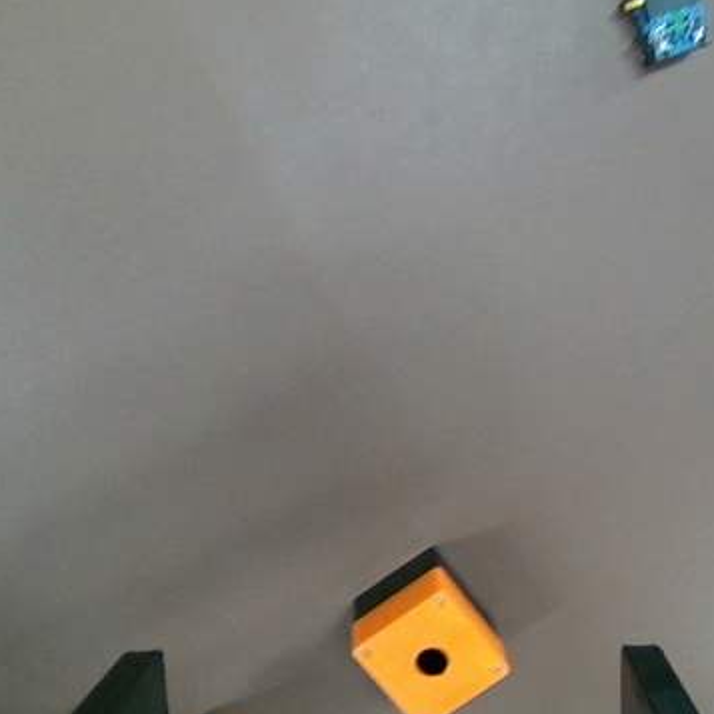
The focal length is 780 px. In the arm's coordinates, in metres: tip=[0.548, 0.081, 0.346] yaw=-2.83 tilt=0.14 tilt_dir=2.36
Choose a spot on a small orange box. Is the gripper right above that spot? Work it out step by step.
Small orange box: pixel (427, 643)
Where the gripper would land: (385, 344)
Error right in the picture ≈ 0.020 m
Error up in the picture ≈ -0.181 m
Picture right, in the arm's axes = (cos(yaw), sin(yaw)) = (cos(-2.83), sin(-2.83)) = (-0.952, -0.307)
Picture up, in the arm's axes = (-sin(yaw), cos(yaw)) = (0.307, -0.952)
Move = error right × picture right + error up × picture up = 0.020 × (-0.952, -0.307) + (-0.181) × (0.307, -0.952) = (-0.075, 0.166) m
New position = tip + move = (0.548, 0.081) + (-0.075, 0.166) = (0.473, 0.247) m
Distance to move = √((-0.075)² + 0.166²) = 0.182 m
Lined up (within 0.02 m)? 0.182 ≥ 0.02, so no
